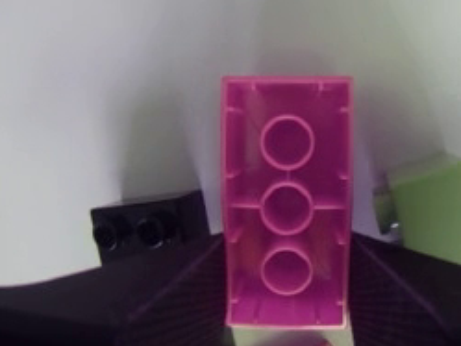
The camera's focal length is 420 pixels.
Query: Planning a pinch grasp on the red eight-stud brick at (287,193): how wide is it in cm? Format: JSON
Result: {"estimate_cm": 3.2}
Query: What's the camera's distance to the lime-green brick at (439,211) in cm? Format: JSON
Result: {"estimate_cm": 9.6}
